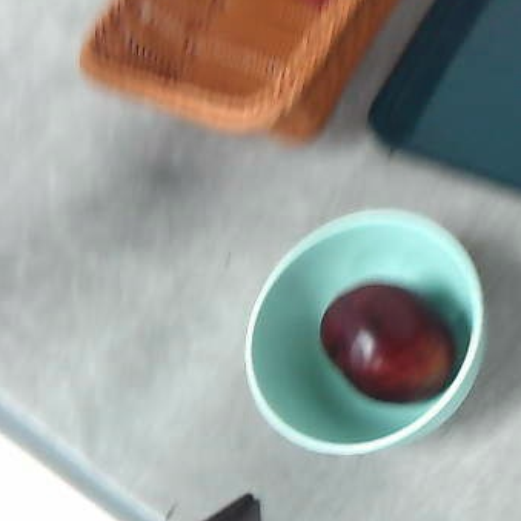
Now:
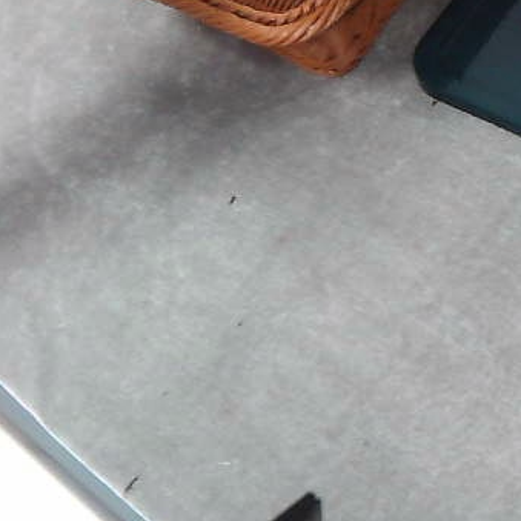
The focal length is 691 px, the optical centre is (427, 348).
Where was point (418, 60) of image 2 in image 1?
[373, 121]
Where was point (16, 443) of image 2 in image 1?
[70, 490]
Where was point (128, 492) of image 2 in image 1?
[169, 519]
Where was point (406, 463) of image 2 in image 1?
[394, 471]
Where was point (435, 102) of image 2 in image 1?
[390, 158]
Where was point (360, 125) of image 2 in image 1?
[330, 183]
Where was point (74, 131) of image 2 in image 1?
[89, 214]
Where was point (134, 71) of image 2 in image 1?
[134, 156]
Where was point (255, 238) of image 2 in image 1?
[251, 292]
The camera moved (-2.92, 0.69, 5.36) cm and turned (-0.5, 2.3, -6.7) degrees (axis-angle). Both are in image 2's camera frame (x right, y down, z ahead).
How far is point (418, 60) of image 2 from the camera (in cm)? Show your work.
Match in image 1: (373, 121)
Lens distortion: small
Corrected for the turn = (373, 121) rotated by (0.5, -2.3, 6.7) degrees = (372, 107)
Shift in y = 107 − 60 = 47 px
Pixels from centre = 107 − 348 = -241 px
Depth = (focal length × move down − pixels from centre × move ahead) / shift = (691 × 0.69 − (-241) × 5.36) / 47 = (476.79 − (-1291.76)) / 47 = 1768.55 / 47 = 37.6 cm
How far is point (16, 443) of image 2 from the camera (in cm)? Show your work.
Match in image 1: (70, 490)
Lens distortion: small
Corrected for the turn = (70, 490) rotated by (0.5, -2.3, 6.7) degrees = (20, 442)
Shift in x = 20 − 16 = 4 px, too small to triangulate
Depth ≈ 36.0 cm
